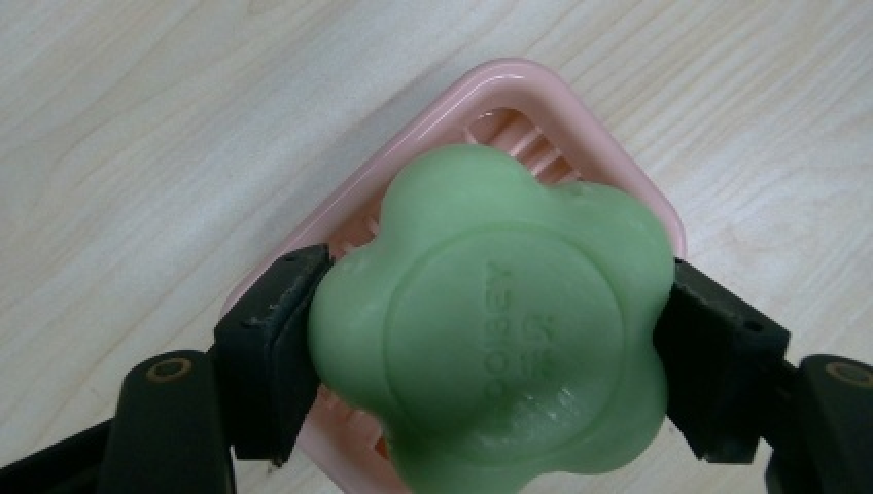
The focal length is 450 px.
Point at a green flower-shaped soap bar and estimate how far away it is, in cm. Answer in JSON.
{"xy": [482, 315], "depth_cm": 7.1}
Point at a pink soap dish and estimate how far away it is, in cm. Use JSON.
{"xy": [511, 108], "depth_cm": 13.0}
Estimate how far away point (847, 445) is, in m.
0.052
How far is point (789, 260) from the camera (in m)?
0.161
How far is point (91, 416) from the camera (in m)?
0.150
